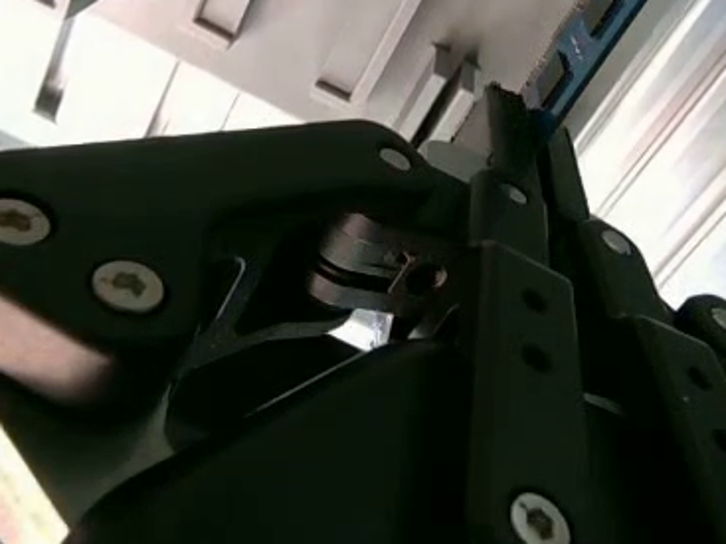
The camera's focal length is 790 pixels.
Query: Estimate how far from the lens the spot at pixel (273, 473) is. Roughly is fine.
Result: ~7cm
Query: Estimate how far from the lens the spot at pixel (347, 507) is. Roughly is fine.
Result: ~7cm
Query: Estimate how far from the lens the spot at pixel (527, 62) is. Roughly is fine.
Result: ~26cm
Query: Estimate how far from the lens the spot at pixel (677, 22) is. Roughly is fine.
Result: ~25cm
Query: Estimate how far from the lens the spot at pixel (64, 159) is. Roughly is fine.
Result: ~9cm
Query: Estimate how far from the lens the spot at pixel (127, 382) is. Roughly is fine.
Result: ~8cm
